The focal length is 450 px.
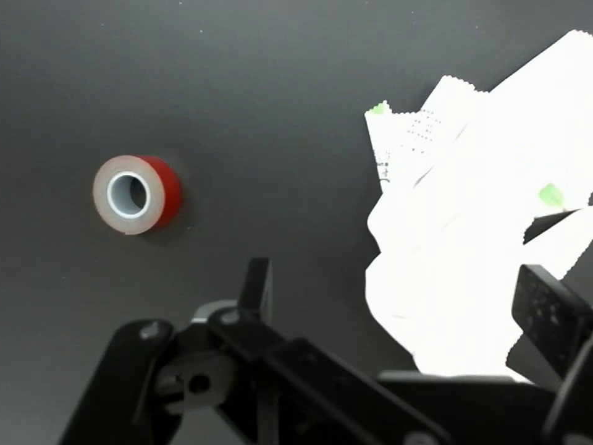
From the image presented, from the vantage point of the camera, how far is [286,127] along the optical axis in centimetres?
29.7

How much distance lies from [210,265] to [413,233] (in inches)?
5.62

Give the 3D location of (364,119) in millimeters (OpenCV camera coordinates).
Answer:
(43, -65, 286)

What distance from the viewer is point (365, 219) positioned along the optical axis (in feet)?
0.974

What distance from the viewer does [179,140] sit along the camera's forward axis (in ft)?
1.028

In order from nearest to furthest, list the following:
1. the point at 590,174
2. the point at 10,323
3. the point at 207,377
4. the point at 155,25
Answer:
the point at 207,377, the point at 590,174, the point at 155,25, the point at 10,323

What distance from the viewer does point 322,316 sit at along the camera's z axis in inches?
12.33

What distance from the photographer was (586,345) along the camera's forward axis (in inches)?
3.80

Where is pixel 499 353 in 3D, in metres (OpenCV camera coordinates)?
(0.132, 0.085, 0.291)

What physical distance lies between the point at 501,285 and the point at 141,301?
0.252 metres

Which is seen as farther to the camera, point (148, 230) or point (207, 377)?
point (148, 230)

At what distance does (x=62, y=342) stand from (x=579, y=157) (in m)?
0.386

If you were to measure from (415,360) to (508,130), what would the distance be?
0.158 meters

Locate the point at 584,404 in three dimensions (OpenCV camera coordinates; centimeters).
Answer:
(5.0, 3.2, 7.7)

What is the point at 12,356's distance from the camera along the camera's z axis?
373 mm

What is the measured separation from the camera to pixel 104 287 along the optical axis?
0.345 meters

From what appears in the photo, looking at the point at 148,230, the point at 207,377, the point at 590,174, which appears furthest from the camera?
the point at 148,230

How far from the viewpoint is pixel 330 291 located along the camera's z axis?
1.014ft

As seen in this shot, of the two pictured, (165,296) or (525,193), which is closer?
(525,193)

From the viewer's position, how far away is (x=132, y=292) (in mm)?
340

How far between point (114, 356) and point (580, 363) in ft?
0.320

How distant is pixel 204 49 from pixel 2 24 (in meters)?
0.151
